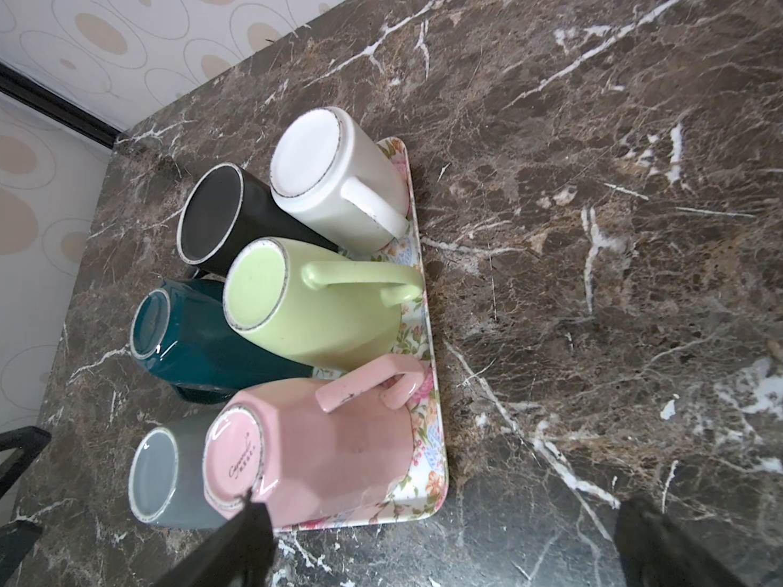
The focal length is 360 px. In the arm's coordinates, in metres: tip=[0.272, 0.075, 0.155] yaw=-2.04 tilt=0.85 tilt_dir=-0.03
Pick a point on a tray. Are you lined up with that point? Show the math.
Tray: pixel (418, 330)
Where the gripper would land if it went straight down: (550, 469)
Gap right in the picture ≈ -0.094 m
Gap up in the picture ≈ 0.091 m
Picture right, in the arm's axes = (cos(yaw), sin(yaw)) = (cos(-2.04), sin(-2.04)) = (-0.452, -0.892)
Picture up, in the arm's axes = (-sin(yaw), cos(yaw)) = (0.892, -0.452)
Move = gap right · picture right + gap up · picture up = -0.094 · (-0.452, -0.892) + 0.091 · (0.892, -0.452) = (0.124, 0.043) m
Goal = tip + move = (0.272, 0.075) + (0.124, 0.043) = (0.396, 0.118) m
Length of the move = √(0.124² + 0.043²) = 0.131 m
Lined up (within 0.02 m)? 0.131 ≥ 0.02, so no
